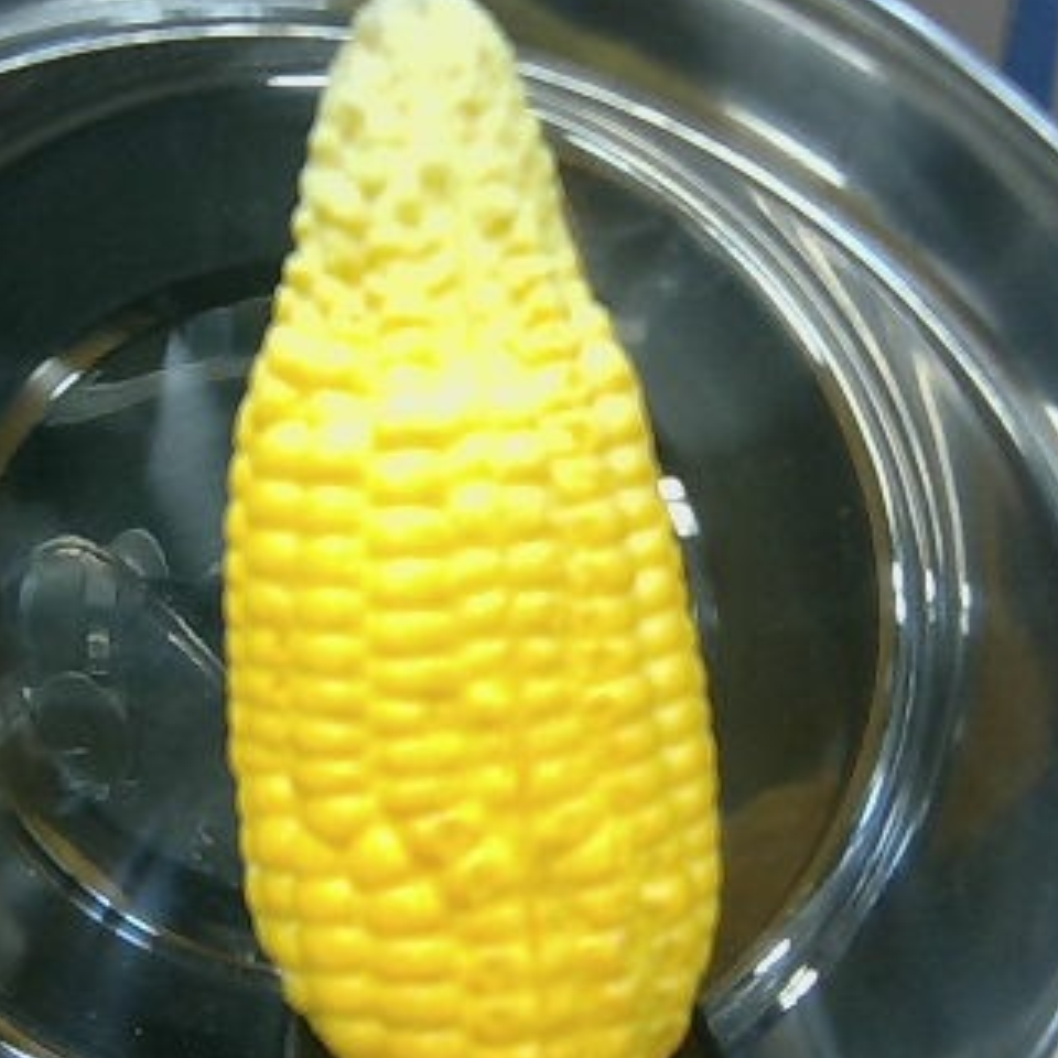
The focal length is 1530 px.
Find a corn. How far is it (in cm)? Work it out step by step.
Location: (467, 679)
Edges: (234, 670), (696, 649)
Size in pixels = √((696 − 234)² + (670 − 649)²) = 462 px
Physical size ≈ 4.0 cm
Distance from the camera = focal length × physical size ÷ size in pixels = 1530 × 4.0 ÷ 462 = 13.2 cm
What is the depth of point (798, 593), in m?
0.253
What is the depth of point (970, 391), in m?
0.170
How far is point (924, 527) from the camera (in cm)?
23.2
